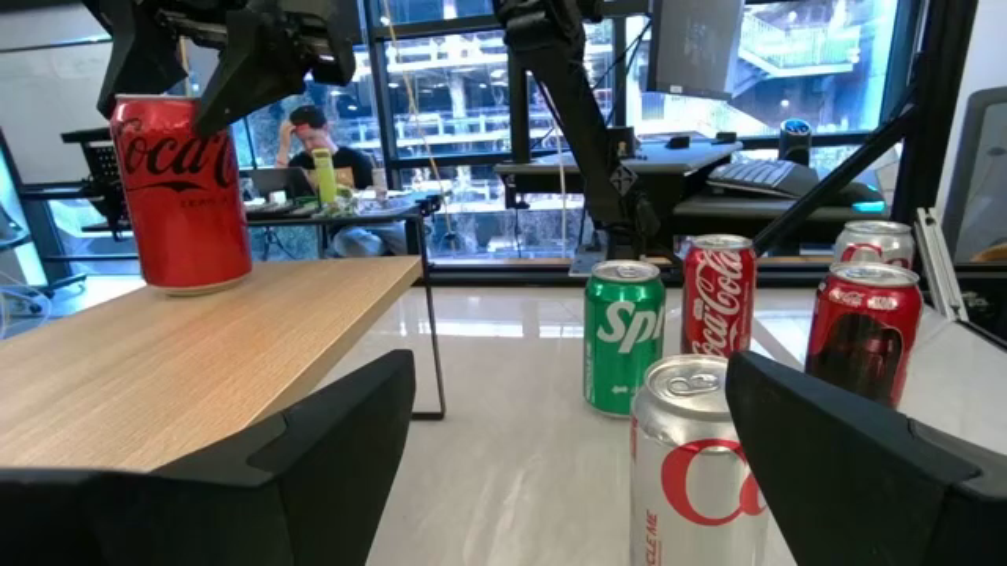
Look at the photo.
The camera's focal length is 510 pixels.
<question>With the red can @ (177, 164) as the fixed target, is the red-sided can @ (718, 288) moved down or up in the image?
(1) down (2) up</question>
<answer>2</answer>
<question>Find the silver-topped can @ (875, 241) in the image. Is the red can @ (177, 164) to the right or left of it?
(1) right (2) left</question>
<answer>2</answer>
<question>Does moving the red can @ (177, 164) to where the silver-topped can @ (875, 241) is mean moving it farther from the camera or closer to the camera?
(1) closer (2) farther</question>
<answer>2</answer>
